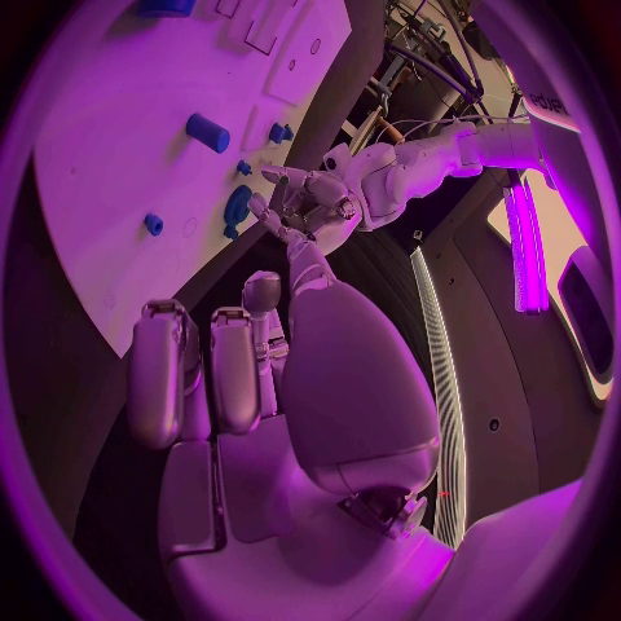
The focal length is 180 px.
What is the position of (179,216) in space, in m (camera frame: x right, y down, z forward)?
(-0.143, -0.084, 0.155)

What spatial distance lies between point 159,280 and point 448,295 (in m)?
2.77

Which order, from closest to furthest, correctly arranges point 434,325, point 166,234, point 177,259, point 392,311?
point 166,234 → point 177,259 → point 392,311 → point 434,325

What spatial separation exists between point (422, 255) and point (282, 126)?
3289 mm

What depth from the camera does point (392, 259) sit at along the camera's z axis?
2.15 meters

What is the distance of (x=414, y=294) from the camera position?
2.22 meters

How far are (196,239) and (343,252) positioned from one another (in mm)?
1330

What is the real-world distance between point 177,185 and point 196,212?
0.05 m

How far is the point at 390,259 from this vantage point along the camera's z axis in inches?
82.31

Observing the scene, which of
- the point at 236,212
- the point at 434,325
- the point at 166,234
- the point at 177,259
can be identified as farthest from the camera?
the point at 434,325

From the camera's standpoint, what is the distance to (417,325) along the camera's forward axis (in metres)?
1.84

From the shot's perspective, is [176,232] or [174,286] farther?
[174,286]

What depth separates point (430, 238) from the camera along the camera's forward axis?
8.681 ft

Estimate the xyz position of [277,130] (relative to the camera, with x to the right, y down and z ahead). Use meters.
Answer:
(-0.042, -0.211, 0.202)

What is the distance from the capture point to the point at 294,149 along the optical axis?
34.3 centimetres

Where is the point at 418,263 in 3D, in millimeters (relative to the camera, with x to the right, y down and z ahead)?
(2006, -666, 2696)

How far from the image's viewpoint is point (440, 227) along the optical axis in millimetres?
2488

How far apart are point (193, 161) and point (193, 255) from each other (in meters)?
0.13

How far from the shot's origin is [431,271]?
2360 millimetres

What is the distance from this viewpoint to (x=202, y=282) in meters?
0.31

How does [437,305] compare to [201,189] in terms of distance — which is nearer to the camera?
[201,189]

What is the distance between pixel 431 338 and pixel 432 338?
0.02 m
